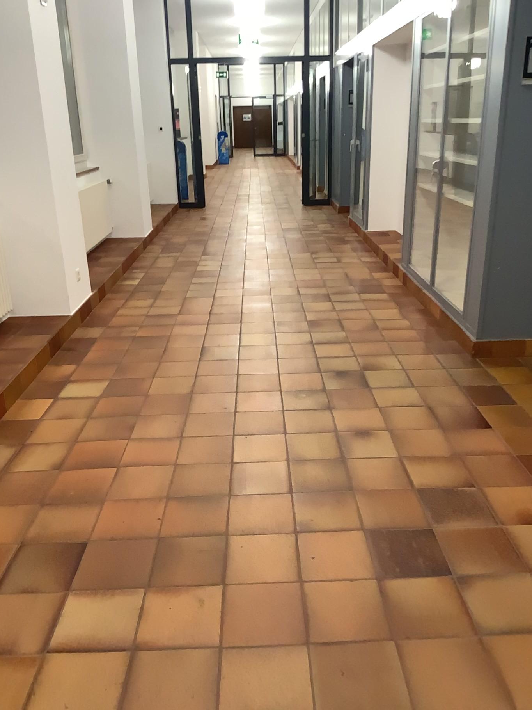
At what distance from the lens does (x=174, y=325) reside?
14.9 feet

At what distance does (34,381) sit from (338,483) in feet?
6.57

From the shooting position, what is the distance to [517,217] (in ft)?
11.7

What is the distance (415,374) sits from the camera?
3570 mm

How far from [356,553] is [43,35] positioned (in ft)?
12.3

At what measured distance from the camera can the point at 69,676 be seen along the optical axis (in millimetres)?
1697

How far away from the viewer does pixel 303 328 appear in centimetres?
439

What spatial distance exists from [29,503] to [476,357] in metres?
2.64

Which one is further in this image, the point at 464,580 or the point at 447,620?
the point at 464,580

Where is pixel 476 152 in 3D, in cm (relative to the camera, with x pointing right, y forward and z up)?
(125, 368, 120)

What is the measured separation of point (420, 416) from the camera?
10.2 feet

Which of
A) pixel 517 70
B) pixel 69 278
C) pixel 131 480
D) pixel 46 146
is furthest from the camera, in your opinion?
pixel 69 278

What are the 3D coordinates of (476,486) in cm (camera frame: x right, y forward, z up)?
(85, 251, -53)

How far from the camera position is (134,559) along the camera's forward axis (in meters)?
2.15

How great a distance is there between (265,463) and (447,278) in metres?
2.36

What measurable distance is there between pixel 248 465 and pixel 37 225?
2.56 m

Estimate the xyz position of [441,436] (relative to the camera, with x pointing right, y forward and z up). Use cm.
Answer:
(82, 290, -38)

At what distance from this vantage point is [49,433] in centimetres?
303

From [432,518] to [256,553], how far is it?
2.20 ft

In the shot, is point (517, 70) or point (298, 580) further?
point (517, 70)

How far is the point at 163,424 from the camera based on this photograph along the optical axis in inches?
122

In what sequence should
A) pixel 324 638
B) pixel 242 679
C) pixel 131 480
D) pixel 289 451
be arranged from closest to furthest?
pixel 242 679
pixel 324 638
pixel 131 480
pixel 289 451

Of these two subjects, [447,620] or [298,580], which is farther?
[298,580]
